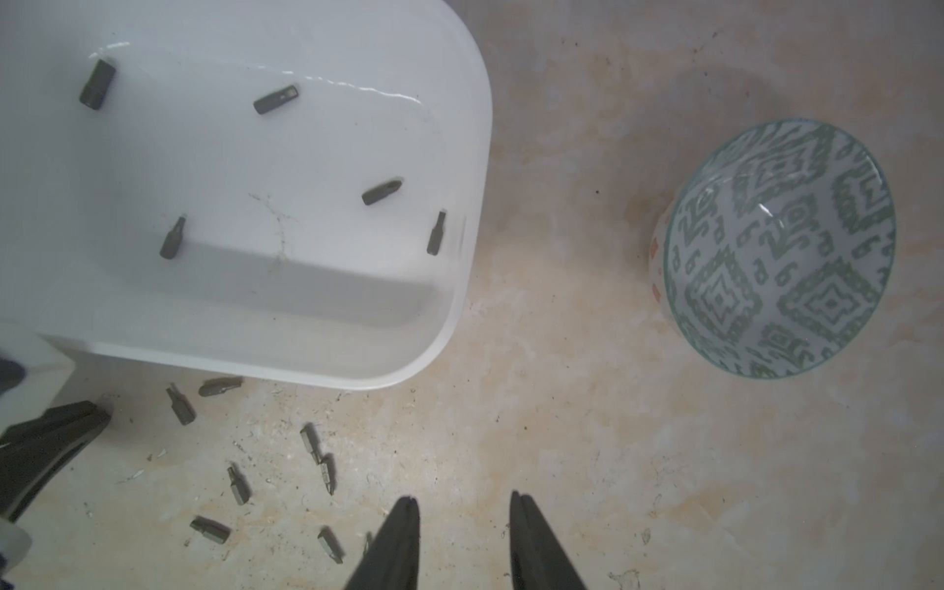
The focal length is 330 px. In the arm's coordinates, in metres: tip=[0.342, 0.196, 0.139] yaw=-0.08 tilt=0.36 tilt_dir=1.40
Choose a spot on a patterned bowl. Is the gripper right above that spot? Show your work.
Patterned bowl: pixel (772, 247)
Going straight down, the gripper lands at: (461, 368)
Error right in the picture ≈ 0.190 m
Error up in the picture ≈ 0.075 m
Picture right, in the arm's axes = (cos(yaw), sin(yaw)) = (cos(-0.08), sin(-0.08)) = (0.997, -0.080)
Picture up, in the arm's axes = (-sin(yaw), cos(yaw)) = (0.080, 0.997)
Move = error right * picture right + error up * picture up = 0.190 * (0.997, -0.080) + 0.075 * (0.080, 0.997) = (0.195, 0.060) m
Goal = tip + move = (0.342, 0.196) + (0.195, 0.060) = (0.537, 0.256) m
Distance to move = sqrt(0.195^2 + 0.060^2) = 0.204 m
Lined up (within 0.02 m)? 0.204 >= 0.02, so no
